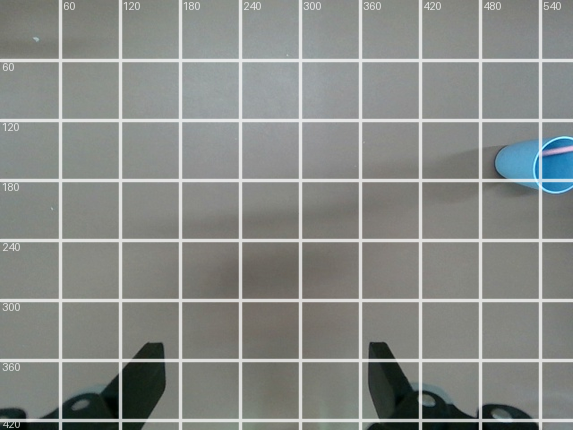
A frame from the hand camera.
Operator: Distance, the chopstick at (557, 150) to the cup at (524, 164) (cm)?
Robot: 5.9 cm.
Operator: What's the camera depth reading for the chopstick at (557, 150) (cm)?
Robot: 50.9 cm.
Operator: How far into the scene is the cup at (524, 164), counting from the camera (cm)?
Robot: 50.1 cm.
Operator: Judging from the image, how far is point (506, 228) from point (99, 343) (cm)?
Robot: 73.9 cm.
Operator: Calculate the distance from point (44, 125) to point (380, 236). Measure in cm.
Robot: 54.9 cm.
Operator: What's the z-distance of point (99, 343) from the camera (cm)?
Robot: 60.5 cm.
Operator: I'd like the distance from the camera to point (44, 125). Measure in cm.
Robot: 51.0 cm.
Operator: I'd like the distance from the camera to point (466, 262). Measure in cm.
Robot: 61.0 cm.
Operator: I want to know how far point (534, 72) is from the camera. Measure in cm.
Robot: 53.5 cm.
